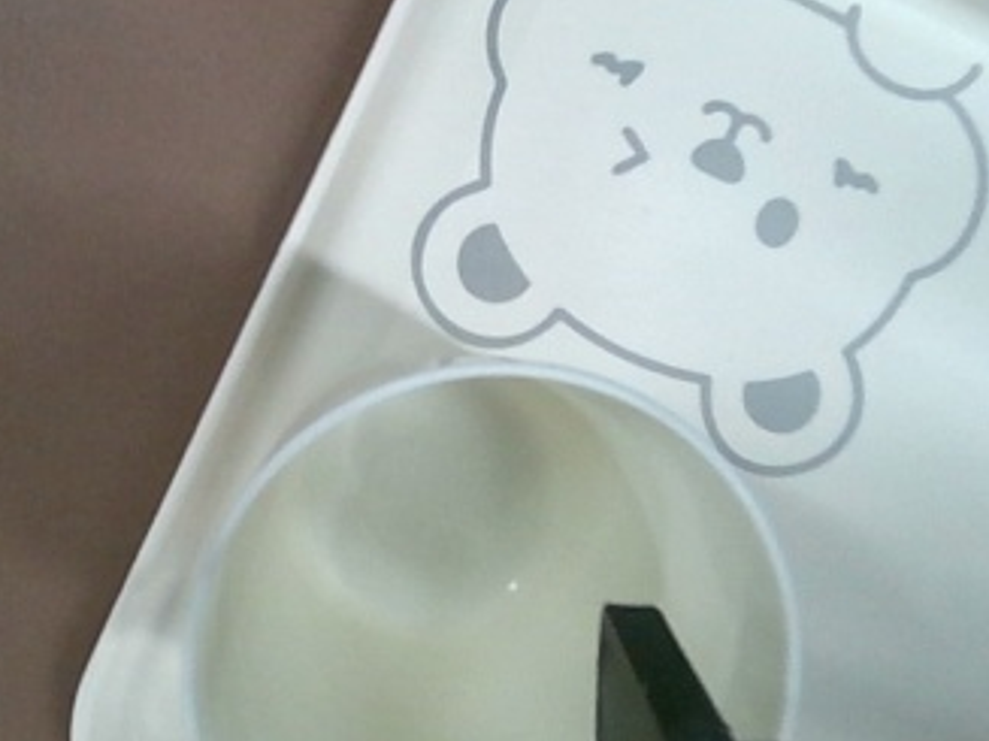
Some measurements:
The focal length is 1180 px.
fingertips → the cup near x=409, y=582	6 cm
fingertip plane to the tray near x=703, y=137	7 cm
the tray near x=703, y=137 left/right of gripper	Right
